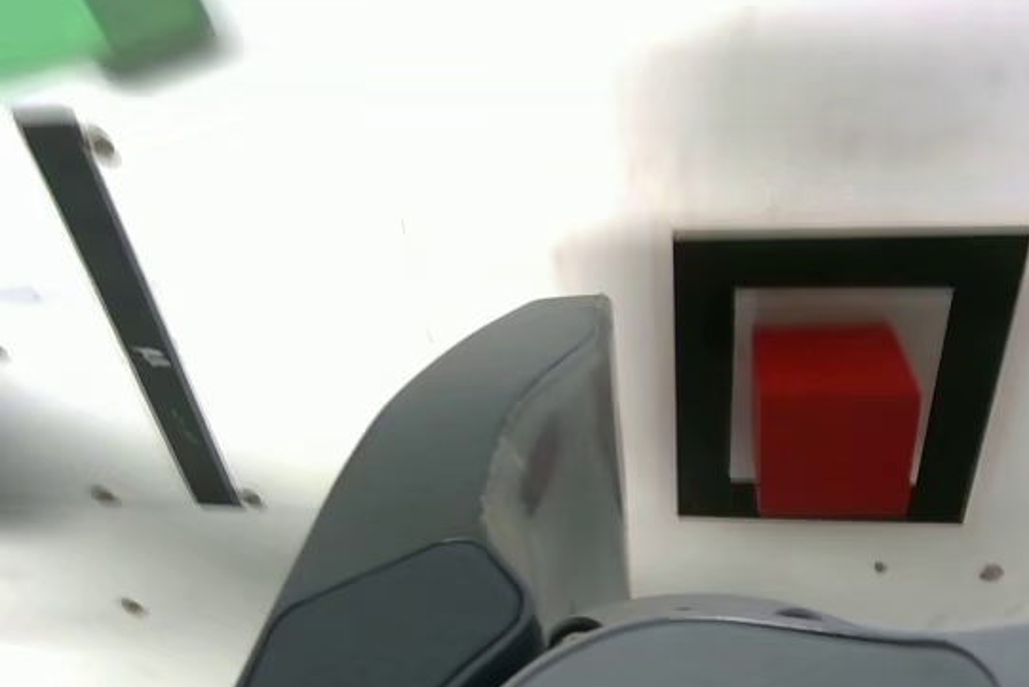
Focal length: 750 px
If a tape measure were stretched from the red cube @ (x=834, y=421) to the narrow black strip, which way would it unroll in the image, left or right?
Left.
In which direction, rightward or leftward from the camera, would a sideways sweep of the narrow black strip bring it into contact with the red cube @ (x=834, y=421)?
Rightward.
